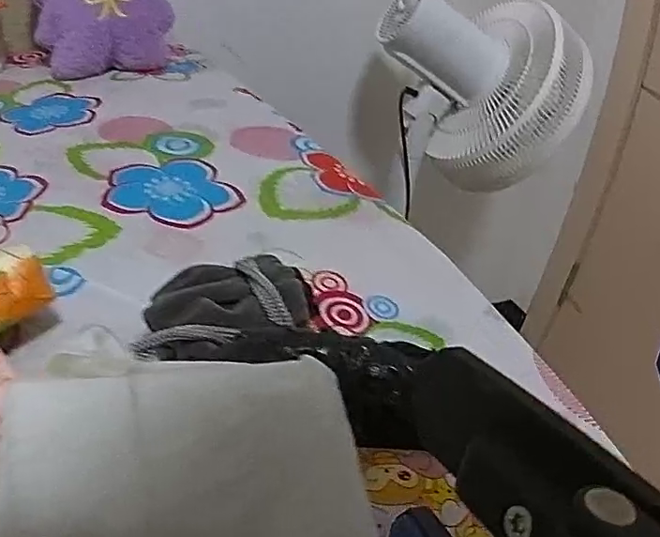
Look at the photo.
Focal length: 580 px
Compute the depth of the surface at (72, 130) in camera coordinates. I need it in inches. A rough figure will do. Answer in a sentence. The depth of the surface at (72, 130) is 15 inches.
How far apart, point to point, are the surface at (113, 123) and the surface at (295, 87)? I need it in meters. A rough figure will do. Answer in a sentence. The real-world distance between the surface at (113, 123) and the surface at (295, 87) is approximately 0.44 meters.
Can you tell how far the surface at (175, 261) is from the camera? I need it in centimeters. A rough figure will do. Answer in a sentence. The range from the camera to the surface at (175, 261) is 27 centimeters.
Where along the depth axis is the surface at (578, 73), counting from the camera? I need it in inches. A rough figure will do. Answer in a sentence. The surface at (578, 73) is at a depth of 25 inches.
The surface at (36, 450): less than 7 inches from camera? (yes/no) yes
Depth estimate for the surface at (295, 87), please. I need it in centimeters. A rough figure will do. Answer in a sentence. Seen from the camera, the surface at (295, 87) lies at a depth of 80 centimeters.
